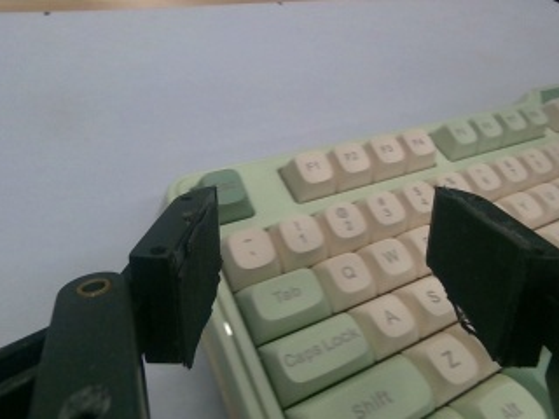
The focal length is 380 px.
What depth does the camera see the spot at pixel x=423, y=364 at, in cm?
11.2 cm from the camera.
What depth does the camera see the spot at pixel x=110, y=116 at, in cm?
21.8 cm from the camera.
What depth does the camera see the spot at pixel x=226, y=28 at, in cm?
31.1 cm from the camera.
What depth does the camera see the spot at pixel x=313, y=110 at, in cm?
24.9 cm from the camera.
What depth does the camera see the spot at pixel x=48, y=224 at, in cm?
16.5 cm from the camera.
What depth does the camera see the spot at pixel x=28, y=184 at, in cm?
17.7 cm from the camera.
